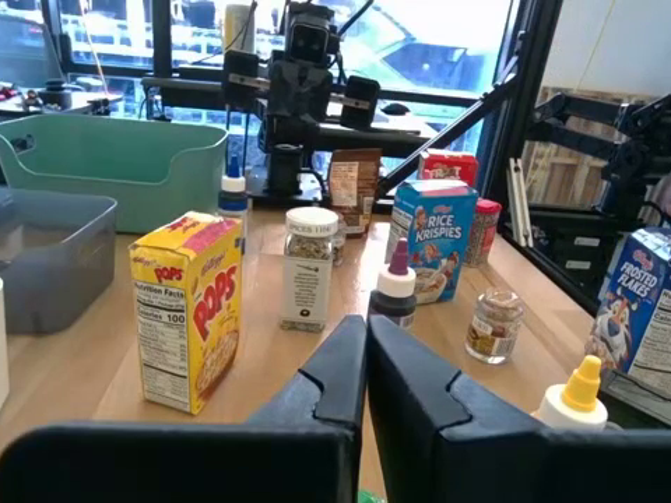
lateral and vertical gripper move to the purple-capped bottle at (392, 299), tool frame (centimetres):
right: 4.1; down: 8.6
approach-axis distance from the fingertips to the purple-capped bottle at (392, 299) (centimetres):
20.1
